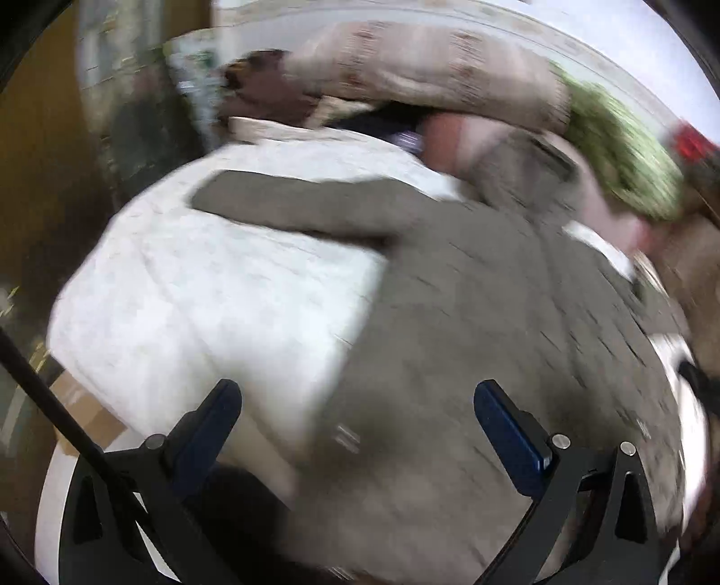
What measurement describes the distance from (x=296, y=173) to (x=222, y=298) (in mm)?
352

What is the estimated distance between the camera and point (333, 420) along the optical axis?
0.641 ft

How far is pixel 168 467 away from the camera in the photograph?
5.3 centimetres

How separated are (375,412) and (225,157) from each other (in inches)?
25.58

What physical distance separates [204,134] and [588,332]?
1.185 m

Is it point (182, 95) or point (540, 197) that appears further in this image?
point (182, 95)

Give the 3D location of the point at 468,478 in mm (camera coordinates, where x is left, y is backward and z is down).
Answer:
(-86, -172, 139)

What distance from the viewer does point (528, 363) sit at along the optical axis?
0.243m

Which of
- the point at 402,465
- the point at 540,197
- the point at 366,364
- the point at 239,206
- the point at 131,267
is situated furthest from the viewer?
the point at 540,197

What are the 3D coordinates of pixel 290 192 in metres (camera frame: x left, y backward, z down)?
(0.110, -0.411, -0.175)

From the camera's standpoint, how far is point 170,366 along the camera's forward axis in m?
0.226

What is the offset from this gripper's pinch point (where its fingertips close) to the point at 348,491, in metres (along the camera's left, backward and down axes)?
(0.007, -0.029, 0.097)

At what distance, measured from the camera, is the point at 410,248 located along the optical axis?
1.055 feet

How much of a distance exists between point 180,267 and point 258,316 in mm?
157

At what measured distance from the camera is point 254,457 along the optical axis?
191 millimetres

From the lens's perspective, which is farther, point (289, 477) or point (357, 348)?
point (357, 348)

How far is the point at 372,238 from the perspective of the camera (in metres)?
0.394

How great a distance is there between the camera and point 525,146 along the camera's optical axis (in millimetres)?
476

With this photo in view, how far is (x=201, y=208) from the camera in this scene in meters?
0.408

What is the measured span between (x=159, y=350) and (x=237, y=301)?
10.7 cm

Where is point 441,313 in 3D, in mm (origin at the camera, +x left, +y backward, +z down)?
(-85, -277, 12)

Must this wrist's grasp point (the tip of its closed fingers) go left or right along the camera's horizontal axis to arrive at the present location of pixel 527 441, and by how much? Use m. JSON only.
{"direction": "right", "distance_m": 0.051}

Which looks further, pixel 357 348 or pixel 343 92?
pixel 343 92

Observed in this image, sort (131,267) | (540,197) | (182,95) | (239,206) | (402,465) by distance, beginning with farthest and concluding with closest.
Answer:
1. (182,95)
2. (540,197)
3. (239,206)
4. (131,267)
5. (402,465)

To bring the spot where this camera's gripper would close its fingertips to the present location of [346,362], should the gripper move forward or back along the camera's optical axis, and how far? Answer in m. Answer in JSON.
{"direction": "forward", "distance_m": 0.105}

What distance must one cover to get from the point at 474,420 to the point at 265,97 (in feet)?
2.648

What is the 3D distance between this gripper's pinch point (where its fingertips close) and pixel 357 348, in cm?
11.3
